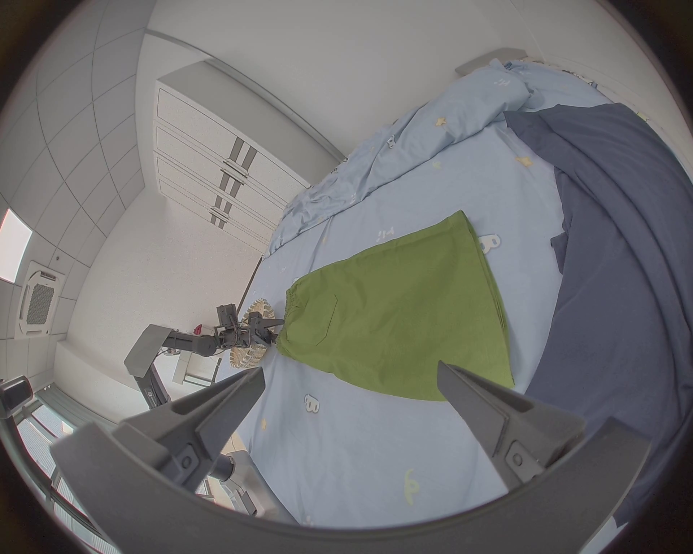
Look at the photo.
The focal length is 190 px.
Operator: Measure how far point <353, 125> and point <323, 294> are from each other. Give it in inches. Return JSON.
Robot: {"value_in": 59.1}
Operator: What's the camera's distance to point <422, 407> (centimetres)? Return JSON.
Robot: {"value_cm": 20.3}
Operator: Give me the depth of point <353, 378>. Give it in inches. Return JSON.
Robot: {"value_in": 10.5}
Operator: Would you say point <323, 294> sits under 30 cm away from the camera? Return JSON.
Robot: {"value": false}
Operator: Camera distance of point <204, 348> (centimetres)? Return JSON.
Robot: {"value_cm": 39.3}
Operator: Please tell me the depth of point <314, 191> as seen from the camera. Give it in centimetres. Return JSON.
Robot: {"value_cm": 94.8}
